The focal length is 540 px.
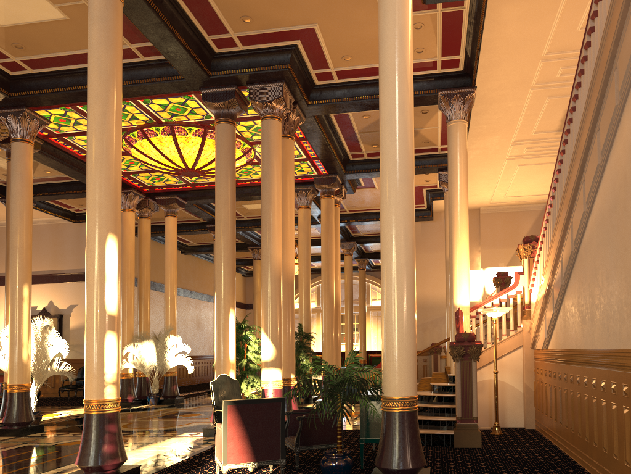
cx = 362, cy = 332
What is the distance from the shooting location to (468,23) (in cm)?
792

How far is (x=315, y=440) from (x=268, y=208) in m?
4.41

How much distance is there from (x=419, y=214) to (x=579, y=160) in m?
12.8

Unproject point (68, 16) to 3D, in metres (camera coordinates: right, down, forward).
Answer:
(-4.17, -4.48, 7.59)

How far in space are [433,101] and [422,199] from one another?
7511 millimetres

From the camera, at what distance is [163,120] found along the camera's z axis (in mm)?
10986

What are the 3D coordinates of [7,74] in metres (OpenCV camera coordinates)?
(-5.98, -4.36, 9.06)

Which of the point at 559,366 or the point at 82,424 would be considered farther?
the point at 82,424

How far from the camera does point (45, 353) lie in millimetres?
10260

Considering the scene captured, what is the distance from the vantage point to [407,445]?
514cm

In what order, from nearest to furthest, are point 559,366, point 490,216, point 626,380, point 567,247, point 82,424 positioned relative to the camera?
1. point 626,380
2. point 567,247
3. point 559,366
4. point 82,424
5. point 490,216

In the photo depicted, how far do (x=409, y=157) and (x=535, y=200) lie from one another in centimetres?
1413

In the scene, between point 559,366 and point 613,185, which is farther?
point 559,366

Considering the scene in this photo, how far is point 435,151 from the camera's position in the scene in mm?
13091

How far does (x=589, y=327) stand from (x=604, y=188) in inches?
57.9

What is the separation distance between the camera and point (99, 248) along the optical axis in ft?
18.7

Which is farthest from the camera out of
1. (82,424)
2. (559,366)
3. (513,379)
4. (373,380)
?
(82,424)

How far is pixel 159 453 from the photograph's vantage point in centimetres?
755

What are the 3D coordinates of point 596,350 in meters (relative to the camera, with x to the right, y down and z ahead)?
(2.47, 0.19, 5.52)

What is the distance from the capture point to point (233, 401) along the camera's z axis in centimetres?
538

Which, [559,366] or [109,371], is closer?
[109,371]

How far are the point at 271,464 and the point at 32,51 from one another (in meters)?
7.78

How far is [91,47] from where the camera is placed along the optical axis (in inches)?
228
